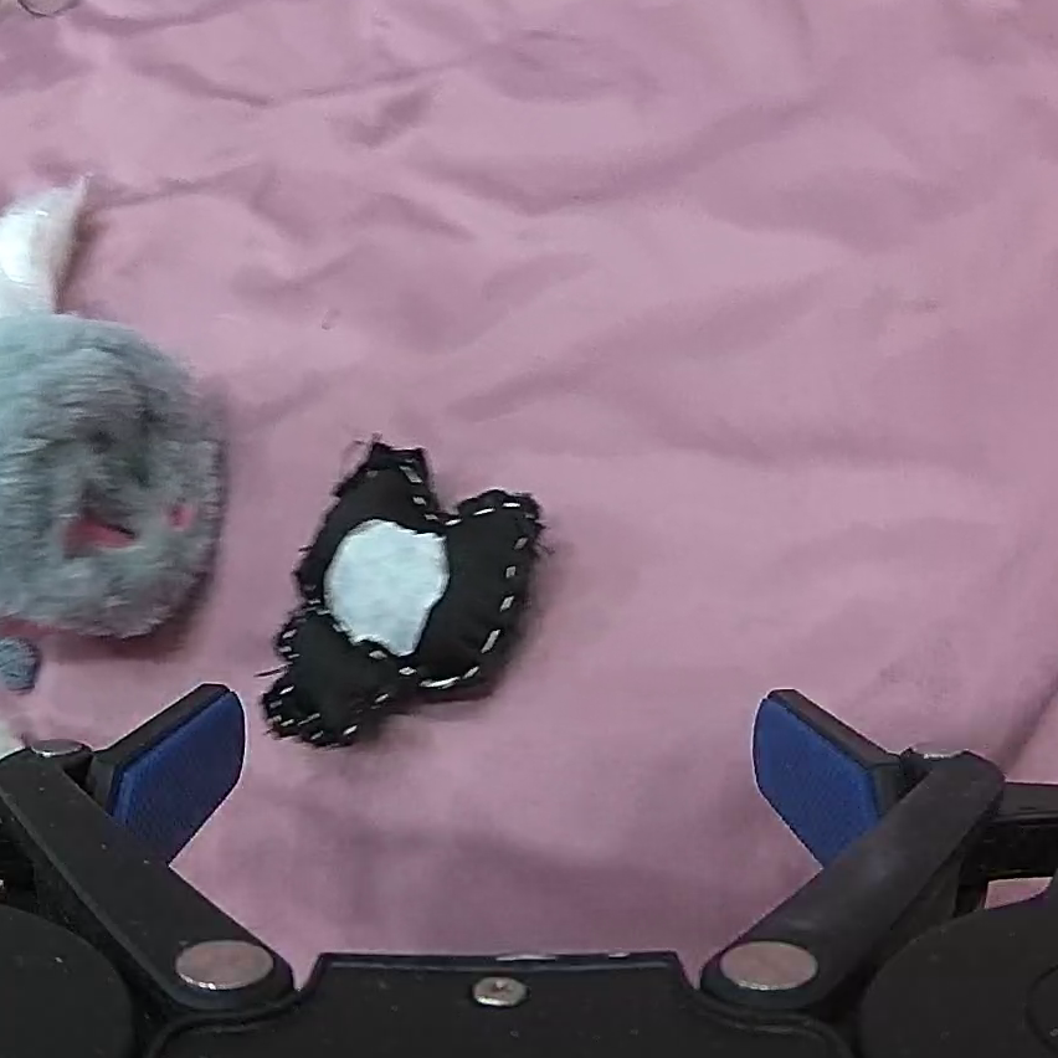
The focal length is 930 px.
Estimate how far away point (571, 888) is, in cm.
17.4
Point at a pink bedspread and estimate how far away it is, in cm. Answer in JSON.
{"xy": [923, 225], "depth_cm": 22.0}
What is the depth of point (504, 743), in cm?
19.1
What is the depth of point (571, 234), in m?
0.249
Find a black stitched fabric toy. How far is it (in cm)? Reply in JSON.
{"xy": [412, 595], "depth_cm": 19.0}
